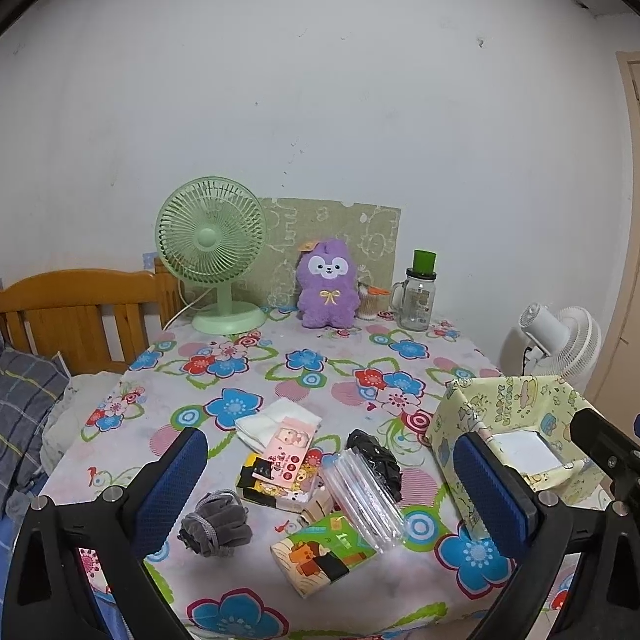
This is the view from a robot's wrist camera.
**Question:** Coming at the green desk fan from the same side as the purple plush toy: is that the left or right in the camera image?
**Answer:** right

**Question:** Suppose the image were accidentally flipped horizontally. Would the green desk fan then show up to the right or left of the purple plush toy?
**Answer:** right

